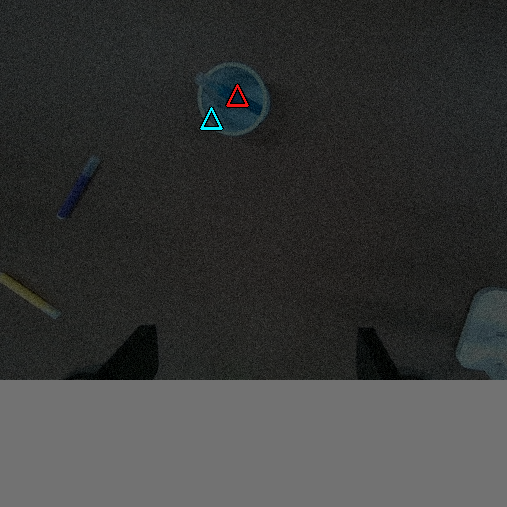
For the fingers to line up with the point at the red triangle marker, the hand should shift 4.8 centimeters left.
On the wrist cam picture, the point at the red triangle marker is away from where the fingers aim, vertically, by 18.2 centimeters up.
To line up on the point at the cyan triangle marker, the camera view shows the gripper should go up.
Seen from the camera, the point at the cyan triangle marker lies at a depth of 45.3 centimeters.
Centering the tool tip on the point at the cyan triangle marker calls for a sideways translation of 8.2 centimeters left.
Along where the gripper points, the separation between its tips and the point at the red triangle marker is 31.9 centimeters.
